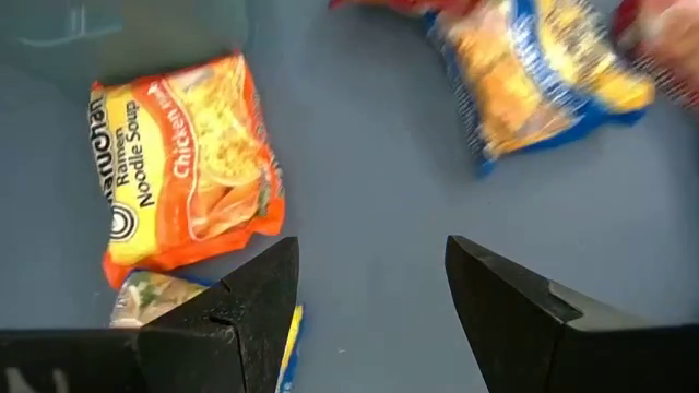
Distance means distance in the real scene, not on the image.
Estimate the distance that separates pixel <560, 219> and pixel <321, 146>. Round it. approx. 6 in
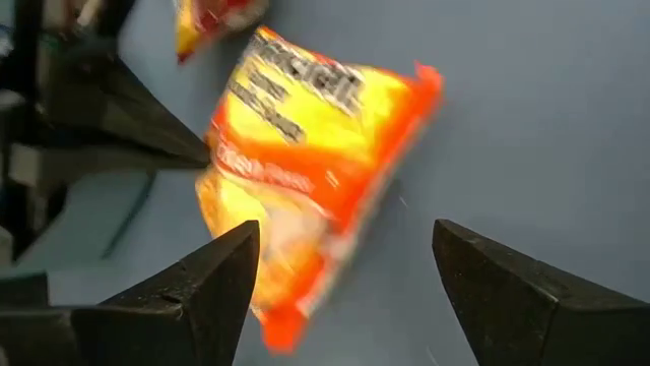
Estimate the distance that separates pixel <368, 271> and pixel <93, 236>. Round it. approx. 10 in
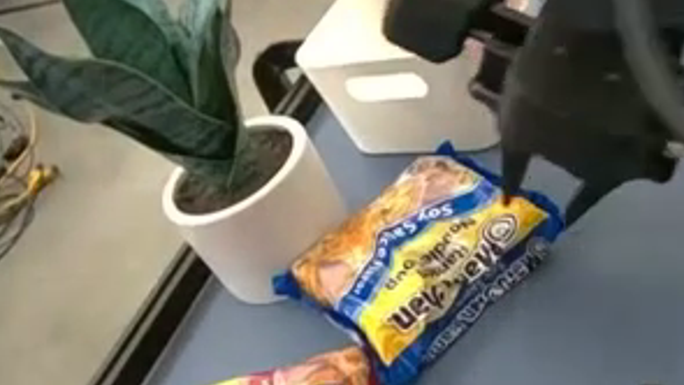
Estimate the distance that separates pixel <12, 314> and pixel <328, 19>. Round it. approx. 79 in
